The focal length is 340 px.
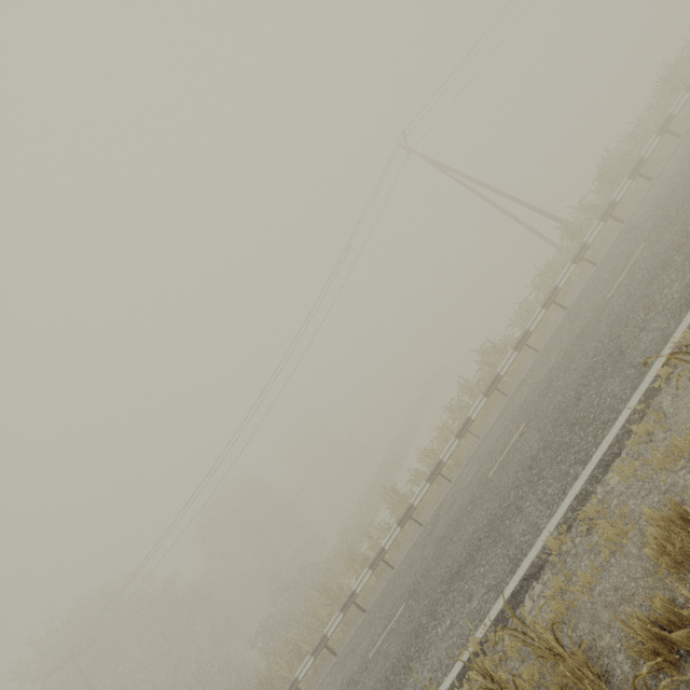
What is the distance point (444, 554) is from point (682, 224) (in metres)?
9.71

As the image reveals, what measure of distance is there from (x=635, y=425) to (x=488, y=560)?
12.3 ft

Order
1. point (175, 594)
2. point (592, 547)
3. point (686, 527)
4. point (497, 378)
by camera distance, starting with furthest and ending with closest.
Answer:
point (175, 594)
point (497, 378)
point (592, 547)
point (686, 527)

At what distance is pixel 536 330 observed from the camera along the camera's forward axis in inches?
585

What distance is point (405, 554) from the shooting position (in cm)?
1259

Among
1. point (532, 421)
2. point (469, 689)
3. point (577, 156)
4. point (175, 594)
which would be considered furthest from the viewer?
point (577, 156)

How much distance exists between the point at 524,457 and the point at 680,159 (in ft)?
36.6

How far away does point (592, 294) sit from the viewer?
10805mm

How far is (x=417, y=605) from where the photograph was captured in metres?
8.50

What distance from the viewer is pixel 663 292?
273 inches

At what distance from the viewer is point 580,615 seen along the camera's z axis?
4.39 m

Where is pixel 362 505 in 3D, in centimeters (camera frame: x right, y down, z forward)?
(155, 1394, 3005)

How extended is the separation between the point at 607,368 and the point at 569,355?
7.67ft

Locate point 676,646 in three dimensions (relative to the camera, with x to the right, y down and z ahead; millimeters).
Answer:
(3055, 2777, 3180)

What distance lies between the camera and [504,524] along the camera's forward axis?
711 centimetres

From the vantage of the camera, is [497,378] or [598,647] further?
[497,378]

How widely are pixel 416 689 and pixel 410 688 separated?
28 cm

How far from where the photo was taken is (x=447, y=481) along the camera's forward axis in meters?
14.2

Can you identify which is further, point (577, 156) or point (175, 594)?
point (577, 156)

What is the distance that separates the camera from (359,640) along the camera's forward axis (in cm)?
1112

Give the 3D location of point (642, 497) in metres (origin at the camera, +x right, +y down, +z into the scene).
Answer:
(3.99, 2.05, 4.63)

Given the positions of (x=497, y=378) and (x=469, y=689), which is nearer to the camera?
(x=469, y=689)
